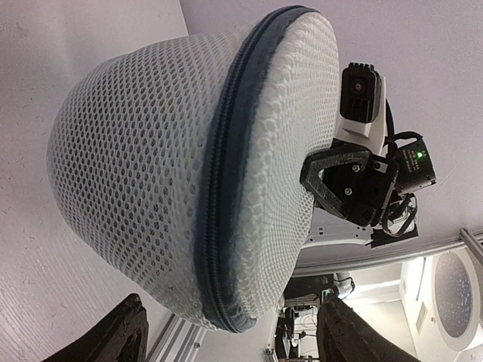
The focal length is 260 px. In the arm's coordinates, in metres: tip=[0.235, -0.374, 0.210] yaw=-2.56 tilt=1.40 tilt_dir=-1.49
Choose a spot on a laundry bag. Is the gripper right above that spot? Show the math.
Laundry bag: at (216, 230)
Where the gripper would land: (14, 285)
Offset right in the picture ≈ -0.021 m (measured in the arm's xy plane; from this camera angle, the point appears right of the landing spot)
Offset up in the picture ≈ 0.026 m
Picture right, in the arm's axes = (cos(yaw), sin(yaw)) = (cos(-2.56), sin(-2.56)) = (-0.836, -0.549)
Picture up, in the arm's axes = (-sin(yaw), cos(yaw)) = (0.549, -0.836)
Move = offset right × picture right + offset up × picture up = -0.021 × (-0.836, -0.549) + 0.026 × (0.549, -0.836) = (0.032, -0.010) m
New position = tip + move = (0.235, -0.374) + (0.032, -0.010) = (0.267, -0.384) m
Length of the move = √(0.032² + (-0.010)²) = 0.034 m
Lined up (within 0.02 m)? 0.034 ≥ 0.02, so no
